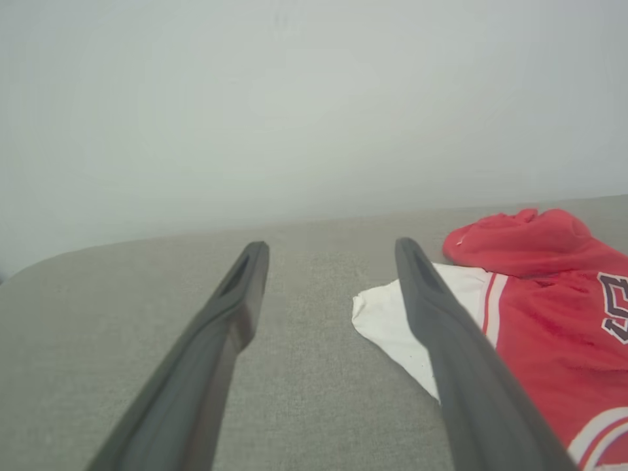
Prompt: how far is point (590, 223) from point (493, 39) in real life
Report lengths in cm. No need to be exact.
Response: 33

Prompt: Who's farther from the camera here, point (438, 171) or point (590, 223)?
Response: point (438, 171)

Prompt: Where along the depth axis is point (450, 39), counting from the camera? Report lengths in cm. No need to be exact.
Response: 48

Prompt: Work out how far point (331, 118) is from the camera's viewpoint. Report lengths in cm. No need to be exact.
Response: 54

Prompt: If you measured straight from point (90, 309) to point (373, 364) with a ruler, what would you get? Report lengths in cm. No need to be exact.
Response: 30

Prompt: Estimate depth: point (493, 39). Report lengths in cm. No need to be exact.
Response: 48

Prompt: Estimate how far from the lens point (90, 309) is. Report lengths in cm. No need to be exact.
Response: 36

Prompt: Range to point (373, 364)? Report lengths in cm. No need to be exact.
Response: 26

